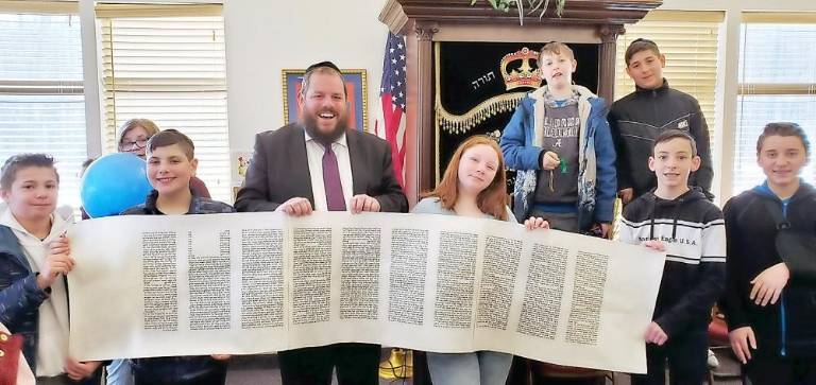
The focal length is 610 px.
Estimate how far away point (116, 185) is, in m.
2.344
